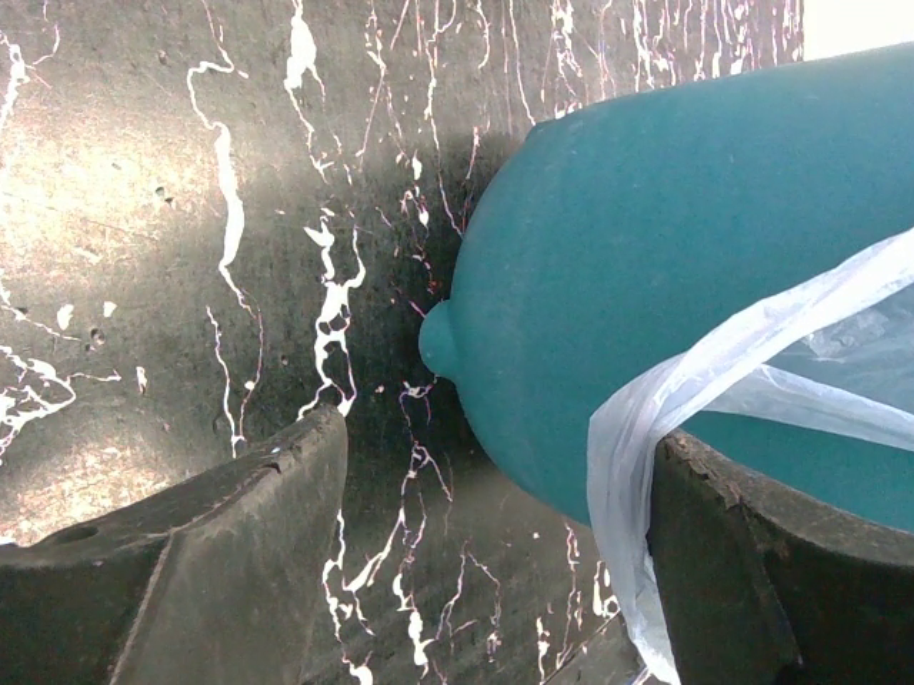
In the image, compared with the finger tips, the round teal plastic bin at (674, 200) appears higher.
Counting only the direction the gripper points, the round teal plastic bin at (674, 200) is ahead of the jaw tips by 7.7cm.
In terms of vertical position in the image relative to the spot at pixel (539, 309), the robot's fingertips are further down.
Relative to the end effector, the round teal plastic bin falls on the right.
